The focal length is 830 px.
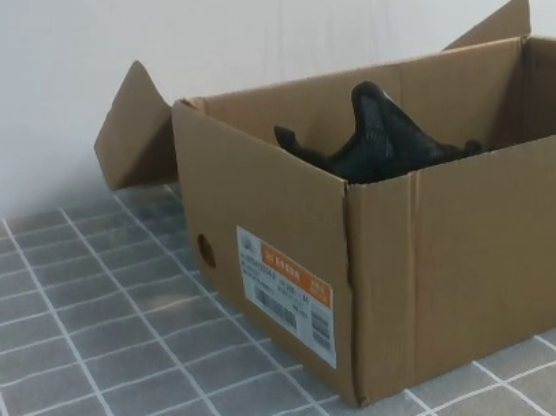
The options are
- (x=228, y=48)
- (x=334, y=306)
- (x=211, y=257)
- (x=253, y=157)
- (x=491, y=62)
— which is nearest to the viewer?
(x=334, y=306)

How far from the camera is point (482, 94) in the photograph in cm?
68.3

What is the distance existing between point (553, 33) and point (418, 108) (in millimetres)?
341

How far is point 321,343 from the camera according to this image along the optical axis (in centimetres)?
44.5

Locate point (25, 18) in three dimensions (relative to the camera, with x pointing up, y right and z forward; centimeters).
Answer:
(15.0, -20.0, 69.3)

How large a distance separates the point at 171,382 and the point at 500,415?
7.28 inches

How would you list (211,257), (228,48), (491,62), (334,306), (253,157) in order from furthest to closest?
1. (228,48)
2. (491,62)
3. (211,257)
4. (253,157)
5. (334,306)

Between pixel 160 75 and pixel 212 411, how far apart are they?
0.390 m

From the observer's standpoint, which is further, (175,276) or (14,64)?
(14,64)

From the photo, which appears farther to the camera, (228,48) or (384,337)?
(228,48)

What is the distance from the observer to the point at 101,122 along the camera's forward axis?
0.745 metres

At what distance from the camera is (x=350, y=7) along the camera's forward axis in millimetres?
802

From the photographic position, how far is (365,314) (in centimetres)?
41.4

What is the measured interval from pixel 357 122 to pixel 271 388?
0.210 meters

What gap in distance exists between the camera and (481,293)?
0.451 metres

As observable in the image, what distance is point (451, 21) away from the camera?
2.793 ft

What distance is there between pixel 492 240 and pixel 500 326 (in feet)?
0.192

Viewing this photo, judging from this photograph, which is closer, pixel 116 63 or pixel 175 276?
pixel 175 276

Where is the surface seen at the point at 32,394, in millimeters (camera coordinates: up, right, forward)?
(-106, -138, 474)

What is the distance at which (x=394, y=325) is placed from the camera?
42.7 cm

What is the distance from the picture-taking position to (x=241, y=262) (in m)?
0.519

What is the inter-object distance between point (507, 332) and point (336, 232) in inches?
5.51

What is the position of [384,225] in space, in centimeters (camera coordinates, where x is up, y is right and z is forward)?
(-0.9, 5.2, 40.5)
